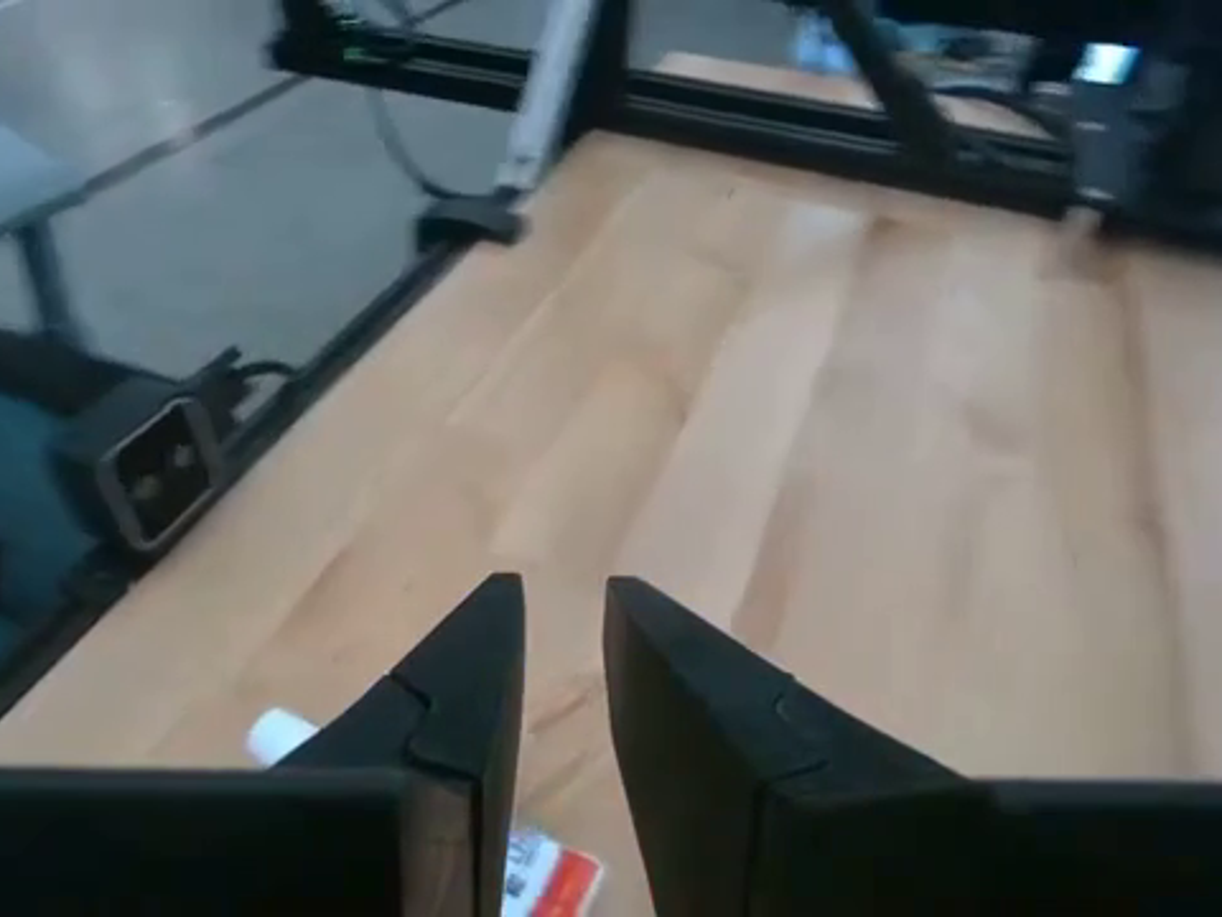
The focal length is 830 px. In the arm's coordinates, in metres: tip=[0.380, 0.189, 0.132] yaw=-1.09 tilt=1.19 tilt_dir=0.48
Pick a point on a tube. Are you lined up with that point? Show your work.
Tube: pixel (546, 877)
Spot straight below the gripper: below the picture
Offset right in the picture: about 0.002 m
Offset up in the picture: about 0.017 m
Picture right, in the arm's axes = (cos(yaw), sin(yaw)) = (cos(-1.09), sin(-1.09)) = (0.462, -0.887)
Picture up, in the arm's axes = (-sin(yaw), cos(yaw)) = (0.887, 0.462)
Move = offset right * picture right + offset up * picture up = 0.002 * (0.462, -0.887) + 0.017 * (0.887, 0.462) = (0.016, 0.006) m
Target = tip + move = (0.380, 0.189) + (0.016, 0.006) = (0.396, 0.195) m
Distance to move = sqrt(0.016^2 + 0.006^2) = 0.017 m
Lined up (within 0.02 m)? 0.017 < 0.02, so yes
